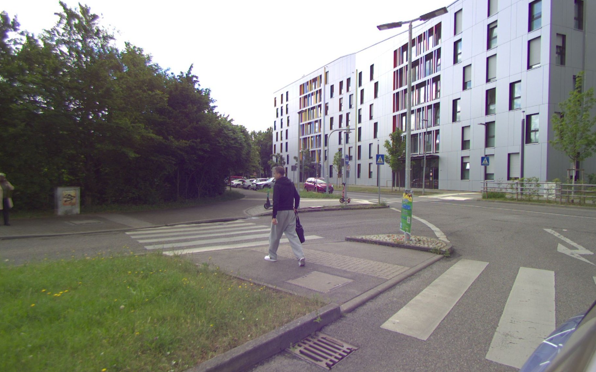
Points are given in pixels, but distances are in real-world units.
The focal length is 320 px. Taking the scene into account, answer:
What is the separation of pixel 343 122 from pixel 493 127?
28.8m

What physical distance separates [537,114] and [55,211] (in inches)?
1243

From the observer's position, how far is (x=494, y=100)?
97.8 feet

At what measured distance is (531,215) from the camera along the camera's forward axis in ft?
43.7

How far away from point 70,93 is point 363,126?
42.2 meters

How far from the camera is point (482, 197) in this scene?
22461mm

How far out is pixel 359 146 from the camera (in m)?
51.4

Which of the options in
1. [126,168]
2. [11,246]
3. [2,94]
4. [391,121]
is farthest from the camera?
[391,121]

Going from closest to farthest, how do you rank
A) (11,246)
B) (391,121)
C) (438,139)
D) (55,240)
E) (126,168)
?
(11,246), (55,240), (126,168), (438,139), (391,121)

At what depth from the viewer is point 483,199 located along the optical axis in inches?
844

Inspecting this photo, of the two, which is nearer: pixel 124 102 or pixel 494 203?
pixel 124 102

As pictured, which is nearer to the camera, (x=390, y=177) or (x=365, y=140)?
(x=390, y=177)

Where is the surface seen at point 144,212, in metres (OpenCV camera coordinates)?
(-7.02, 1.18, 14.69)

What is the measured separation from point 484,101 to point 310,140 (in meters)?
38.4

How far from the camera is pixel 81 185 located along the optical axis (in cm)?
1573

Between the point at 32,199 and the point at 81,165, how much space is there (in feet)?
7.83

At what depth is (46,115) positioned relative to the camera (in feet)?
38.0

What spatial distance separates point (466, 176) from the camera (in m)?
31.5

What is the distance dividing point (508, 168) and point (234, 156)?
22.5 meters

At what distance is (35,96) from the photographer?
13082mm

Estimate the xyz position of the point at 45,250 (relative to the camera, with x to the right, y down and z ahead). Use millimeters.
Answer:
(-5516, 1367, 7004)

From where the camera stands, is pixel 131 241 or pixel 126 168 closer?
pixel 131 241

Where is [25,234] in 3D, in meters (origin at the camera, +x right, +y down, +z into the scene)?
(-7.54, 1.29, 8.85)
